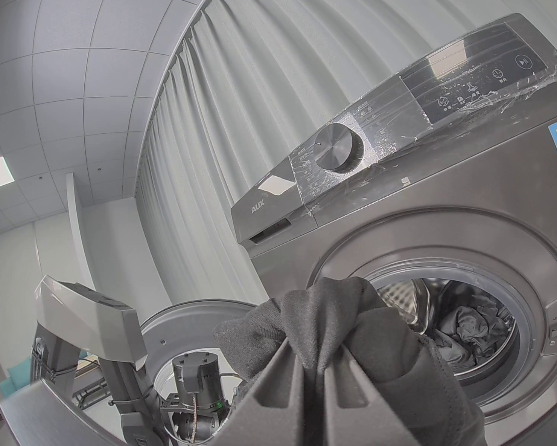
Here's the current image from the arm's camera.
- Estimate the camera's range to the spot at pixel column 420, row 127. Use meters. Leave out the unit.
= 0.156
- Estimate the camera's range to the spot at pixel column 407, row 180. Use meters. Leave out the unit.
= 0.184
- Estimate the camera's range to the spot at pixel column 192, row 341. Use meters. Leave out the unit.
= 0.310
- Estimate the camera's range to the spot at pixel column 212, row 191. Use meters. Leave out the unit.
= 1.431
